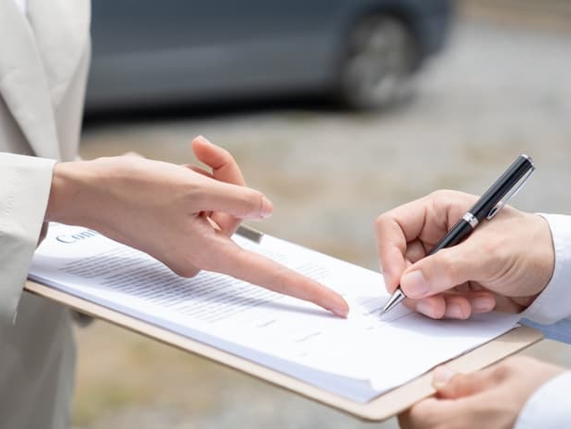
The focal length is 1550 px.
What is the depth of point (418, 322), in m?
0.98
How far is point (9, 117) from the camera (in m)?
1.09
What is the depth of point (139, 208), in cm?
97.0
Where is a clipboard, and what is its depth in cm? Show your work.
Position in the image: (288, 382)
Edge pixels: (24, 289), (541, 338)
Size in pixels = √((541 − 24)² + (338 − 289)²) = 519 px
Physical size ≈ 30.2 cm
Distance from the camera = focal length × physical size / size in pixels = 1550 × 30.2 / 519 = 90.2 cm
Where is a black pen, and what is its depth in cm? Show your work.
Position in the image: (479, 212)
Edge pixels: (378, 315), (531, 160)
Size in pixels = √((531 − 378)² + (315 − 160)²) = 218 px
Physical size ≈ 13.9 cm
Distance from the camera = focal length × physical size / size in pixels = 1550 × 13.9 / 218 = 98.8 cm
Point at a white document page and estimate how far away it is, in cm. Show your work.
Position in the image: (268, 313)
Edge pixels: (33, 261), (510, 328)
Size in pixels = √((510 − 33)² + (328 − 261)²) = 482 px
Physical size ≈ 29.7 cm
Distance from the camera = focal length × physical size / size in pixels = 1550 × 29.7 / 482 = 95.5 cm
